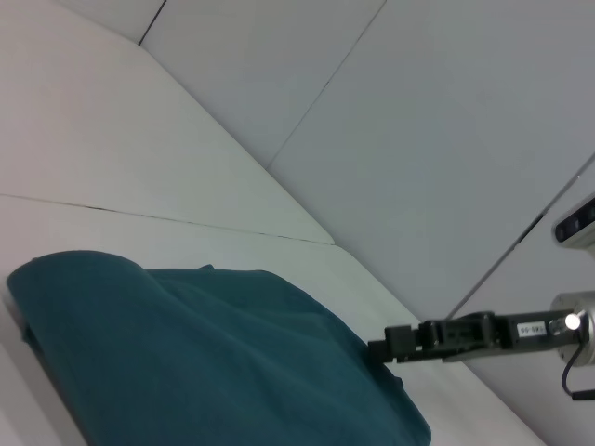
Point (150, 229) — depth? Answer in a sentence.
Answer: The camera is separated from point (150, 229) by 48.2 cm.
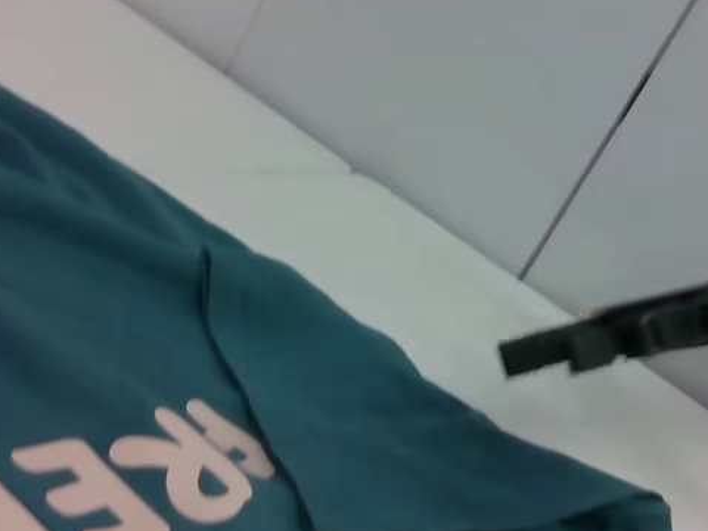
Point (614, 132) — depth? Answer in a sentence.
Answer: The camera is separated from point (614, 132) by 76.5 cm.
